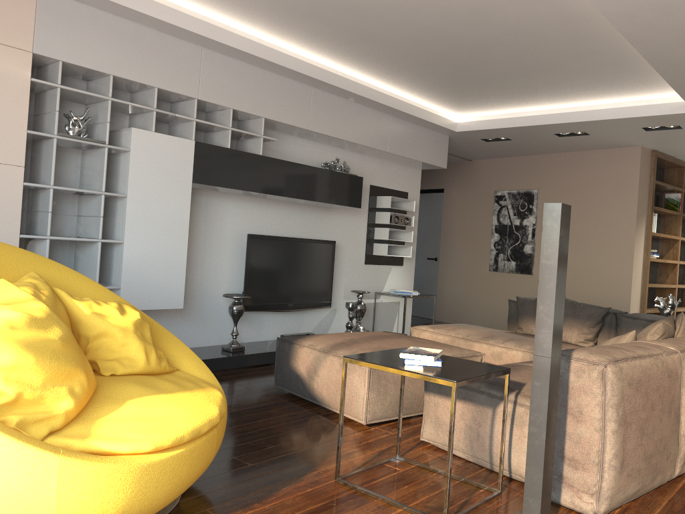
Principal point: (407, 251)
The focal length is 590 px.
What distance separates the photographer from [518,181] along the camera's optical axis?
27.1 ft

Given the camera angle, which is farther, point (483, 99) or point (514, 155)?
point (514, 155)

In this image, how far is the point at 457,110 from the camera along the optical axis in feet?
21.8

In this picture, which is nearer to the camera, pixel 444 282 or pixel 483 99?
pixel 483 99

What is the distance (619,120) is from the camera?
19.2 feet

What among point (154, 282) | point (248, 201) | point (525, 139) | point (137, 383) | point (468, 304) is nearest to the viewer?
point (137, 383)

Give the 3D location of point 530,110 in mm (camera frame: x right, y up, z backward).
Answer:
(1358, 1540, -6458)

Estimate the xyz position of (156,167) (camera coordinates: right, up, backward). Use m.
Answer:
(-1.81, 0.60, -4.25)

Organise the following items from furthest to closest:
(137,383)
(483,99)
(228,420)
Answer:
(483,99) → (228,420) → (137,383)

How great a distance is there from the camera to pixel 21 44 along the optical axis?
3535mm

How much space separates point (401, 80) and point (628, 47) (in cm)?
213

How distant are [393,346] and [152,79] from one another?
8.36ft

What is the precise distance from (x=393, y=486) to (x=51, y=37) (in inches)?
133

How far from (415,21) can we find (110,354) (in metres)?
3.00

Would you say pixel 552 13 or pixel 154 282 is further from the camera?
pixel 154 282

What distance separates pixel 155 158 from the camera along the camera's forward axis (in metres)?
4.24

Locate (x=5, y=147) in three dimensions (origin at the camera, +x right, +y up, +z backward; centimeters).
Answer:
(-239, 62, -350)

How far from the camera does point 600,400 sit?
7.96ft

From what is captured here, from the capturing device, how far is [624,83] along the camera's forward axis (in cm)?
526

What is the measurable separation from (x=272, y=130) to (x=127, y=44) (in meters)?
1.66

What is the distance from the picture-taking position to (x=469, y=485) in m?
2.69

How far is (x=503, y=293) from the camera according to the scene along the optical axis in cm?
836

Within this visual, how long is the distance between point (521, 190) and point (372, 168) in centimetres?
249
